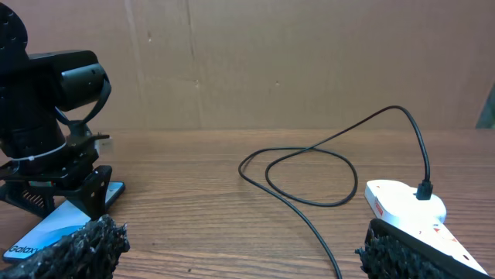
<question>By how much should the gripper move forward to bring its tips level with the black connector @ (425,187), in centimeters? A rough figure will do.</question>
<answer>17 cm.</answer>
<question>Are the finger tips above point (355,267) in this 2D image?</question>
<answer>Yes.</answer>
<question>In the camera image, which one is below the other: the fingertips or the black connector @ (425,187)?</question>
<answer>The fingertips.</answer>
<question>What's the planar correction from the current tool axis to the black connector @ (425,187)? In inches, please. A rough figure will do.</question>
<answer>Right 8 in, then down 4 in.</answer>
